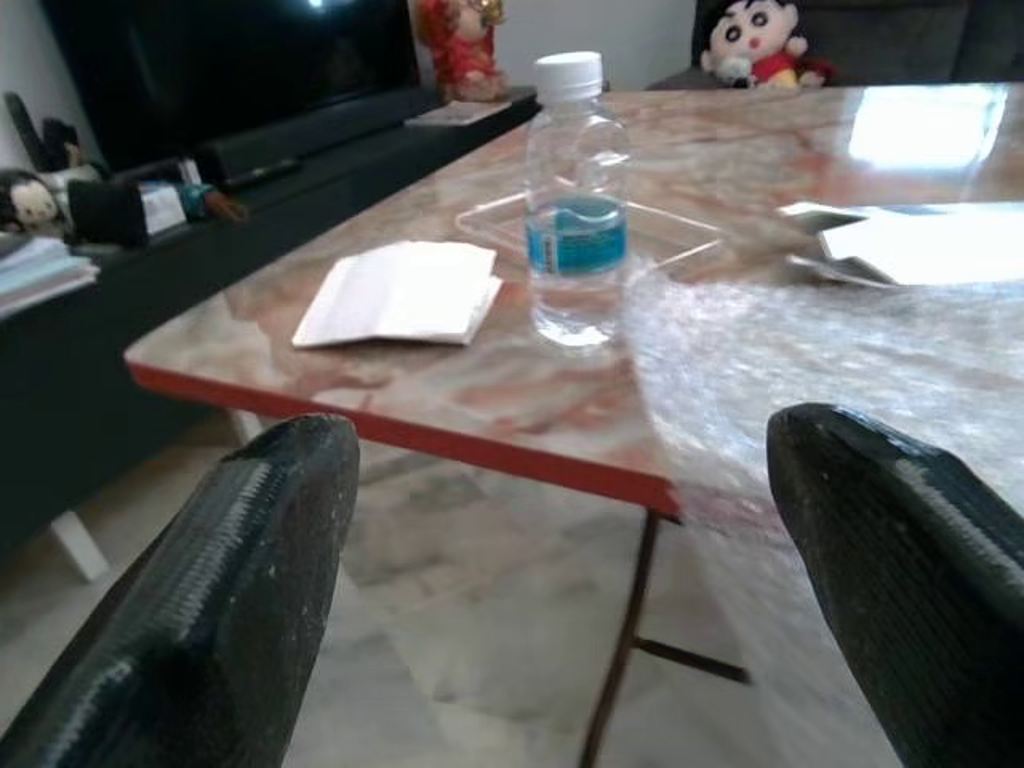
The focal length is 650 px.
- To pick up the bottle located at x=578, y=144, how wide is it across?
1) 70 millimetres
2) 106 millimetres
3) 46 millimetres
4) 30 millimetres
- 3
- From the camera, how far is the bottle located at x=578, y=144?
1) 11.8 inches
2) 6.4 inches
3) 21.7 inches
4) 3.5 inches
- 1
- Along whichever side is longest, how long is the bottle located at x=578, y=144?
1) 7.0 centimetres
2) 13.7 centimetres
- 2
